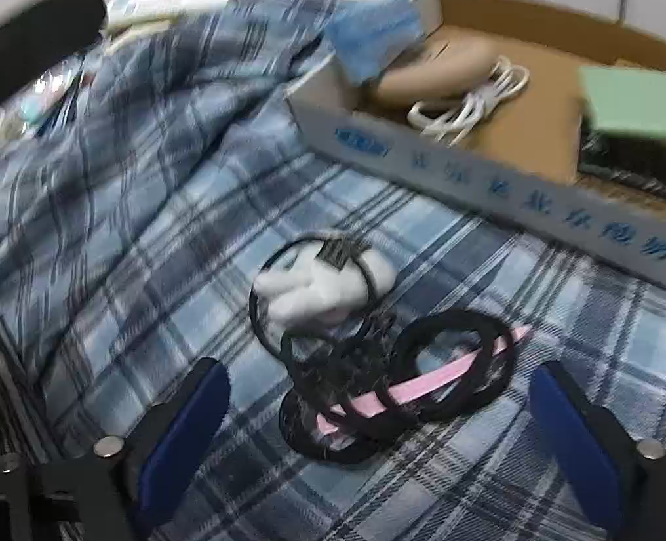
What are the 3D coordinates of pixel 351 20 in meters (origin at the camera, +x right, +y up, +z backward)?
(0.007, 0.135, -0.187)

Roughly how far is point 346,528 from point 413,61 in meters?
0.243

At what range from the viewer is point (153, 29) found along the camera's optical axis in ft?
1.033

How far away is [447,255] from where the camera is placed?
173 mm

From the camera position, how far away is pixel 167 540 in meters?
0.126

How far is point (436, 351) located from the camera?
149mm

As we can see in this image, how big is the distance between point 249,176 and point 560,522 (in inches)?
8.49

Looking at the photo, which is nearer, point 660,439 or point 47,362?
point 660,439

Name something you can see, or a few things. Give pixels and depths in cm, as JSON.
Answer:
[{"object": "plaid shirt", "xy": [509, 503], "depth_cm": 11.2}, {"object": "cardboard box", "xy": [509, 201], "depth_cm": 16.0}]

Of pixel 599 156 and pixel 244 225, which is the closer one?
pixel 599 156

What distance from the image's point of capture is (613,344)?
131mm

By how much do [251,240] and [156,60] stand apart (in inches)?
7.63

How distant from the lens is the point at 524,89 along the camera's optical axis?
0.221 m

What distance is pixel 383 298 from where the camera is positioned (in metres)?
0.155

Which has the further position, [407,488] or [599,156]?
[599,156]

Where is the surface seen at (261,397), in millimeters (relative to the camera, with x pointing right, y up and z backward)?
(-29, -51, -155)

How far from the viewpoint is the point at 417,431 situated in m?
0.131

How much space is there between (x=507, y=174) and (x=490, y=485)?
0.119 metres
